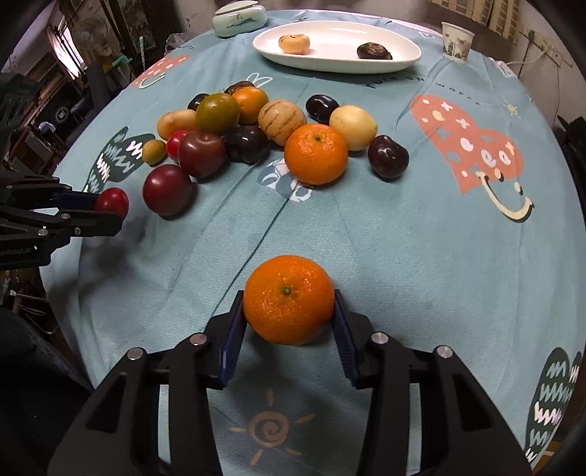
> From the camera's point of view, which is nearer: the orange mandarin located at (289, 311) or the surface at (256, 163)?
orange mandarin located at (289, 311)
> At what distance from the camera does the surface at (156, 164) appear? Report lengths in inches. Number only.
8
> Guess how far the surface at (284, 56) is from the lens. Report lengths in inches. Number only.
8
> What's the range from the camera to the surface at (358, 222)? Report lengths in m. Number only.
0.15
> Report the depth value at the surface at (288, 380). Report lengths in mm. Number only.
110
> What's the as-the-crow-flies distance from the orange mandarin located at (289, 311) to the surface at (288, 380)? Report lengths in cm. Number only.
5
